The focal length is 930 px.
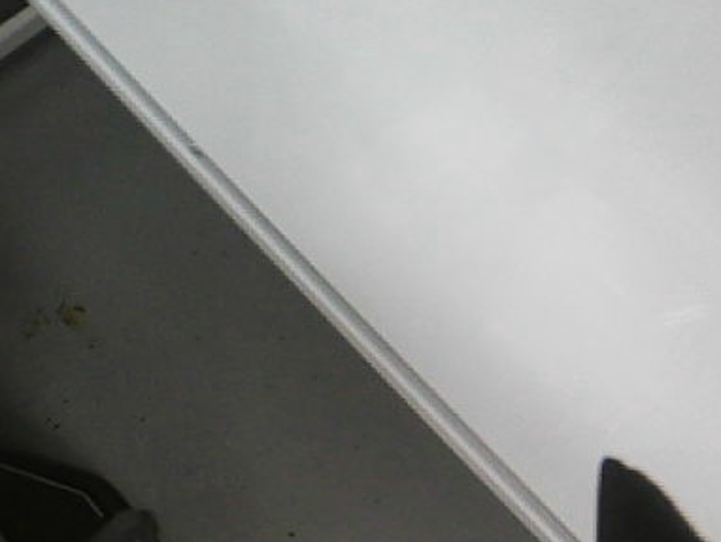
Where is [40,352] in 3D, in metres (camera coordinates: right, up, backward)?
(-0.397, -0.101, -1.159)

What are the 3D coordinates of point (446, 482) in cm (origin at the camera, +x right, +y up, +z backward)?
(10.4, -25.5, -110.9)

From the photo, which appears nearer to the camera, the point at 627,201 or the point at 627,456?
the point at 627,201

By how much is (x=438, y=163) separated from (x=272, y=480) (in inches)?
30.76

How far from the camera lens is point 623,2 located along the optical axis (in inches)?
12.76

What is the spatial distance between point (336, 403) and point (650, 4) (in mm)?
872

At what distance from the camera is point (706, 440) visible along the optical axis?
36.3 cm

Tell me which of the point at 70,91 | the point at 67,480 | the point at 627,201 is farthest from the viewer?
the point at 70,91

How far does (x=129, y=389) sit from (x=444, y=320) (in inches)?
31.34

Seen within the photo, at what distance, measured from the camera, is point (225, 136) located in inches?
18.77

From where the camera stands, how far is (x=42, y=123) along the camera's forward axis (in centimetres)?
126.6

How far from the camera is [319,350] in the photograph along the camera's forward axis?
1168mm

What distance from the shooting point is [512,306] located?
0.401 meters

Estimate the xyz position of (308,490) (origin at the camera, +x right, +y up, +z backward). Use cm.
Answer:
(-6.2, -26.3, -110.4)

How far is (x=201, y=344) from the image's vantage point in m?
1.168

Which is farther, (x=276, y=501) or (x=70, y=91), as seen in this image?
(x=70, y=91)

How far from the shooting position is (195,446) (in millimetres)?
1121

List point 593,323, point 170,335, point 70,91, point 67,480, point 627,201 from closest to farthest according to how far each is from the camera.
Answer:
point 627,201
point 593,323
point 67,480
point 170,335
point 70,91

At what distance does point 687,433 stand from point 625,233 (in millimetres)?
85

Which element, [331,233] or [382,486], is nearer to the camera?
[331,233]

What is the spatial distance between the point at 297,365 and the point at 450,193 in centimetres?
78.4

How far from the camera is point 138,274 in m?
1.200

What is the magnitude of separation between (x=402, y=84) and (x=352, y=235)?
82mm
